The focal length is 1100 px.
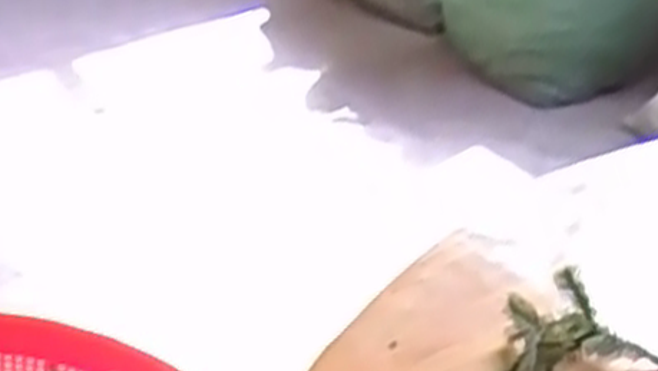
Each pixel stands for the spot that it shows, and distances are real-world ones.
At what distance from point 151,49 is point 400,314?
1.867m

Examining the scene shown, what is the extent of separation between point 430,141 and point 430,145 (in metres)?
0.012

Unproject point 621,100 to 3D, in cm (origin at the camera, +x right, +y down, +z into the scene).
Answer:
(68.3, -19.8, 258.6)

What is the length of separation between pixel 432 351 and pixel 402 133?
2017 millimetres

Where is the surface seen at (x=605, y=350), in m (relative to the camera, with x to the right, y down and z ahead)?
(0.116, 0.069, 0.469)

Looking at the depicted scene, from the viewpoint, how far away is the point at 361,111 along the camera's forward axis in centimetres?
244.5

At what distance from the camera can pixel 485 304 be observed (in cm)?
50.4

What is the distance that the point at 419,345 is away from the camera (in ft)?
1.580

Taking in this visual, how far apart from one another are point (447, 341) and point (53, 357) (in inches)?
13.00

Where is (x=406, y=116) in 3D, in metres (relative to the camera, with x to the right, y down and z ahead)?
(0.171, -0.153, 2.435)

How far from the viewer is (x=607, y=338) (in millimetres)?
467

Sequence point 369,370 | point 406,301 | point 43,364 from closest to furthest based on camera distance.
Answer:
point 369,370 → point 406,301 → point 43,364

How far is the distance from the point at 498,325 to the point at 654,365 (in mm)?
67

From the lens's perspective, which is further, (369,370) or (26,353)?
(26,353)

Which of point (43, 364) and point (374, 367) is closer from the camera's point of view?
point (374, 367)

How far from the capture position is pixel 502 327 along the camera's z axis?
0.488 m

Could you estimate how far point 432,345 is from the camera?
0.481 metres

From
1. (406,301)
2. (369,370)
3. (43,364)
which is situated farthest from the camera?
(43,364)

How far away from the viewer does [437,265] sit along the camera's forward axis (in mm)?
544

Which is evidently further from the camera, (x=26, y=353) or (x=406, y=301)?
(x=26, y=353)

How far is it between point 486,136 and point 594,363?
6.688 feet

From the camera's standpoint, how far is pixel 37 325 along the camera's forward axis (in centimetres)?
72.2

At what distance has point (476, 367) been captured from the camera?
1.537ft
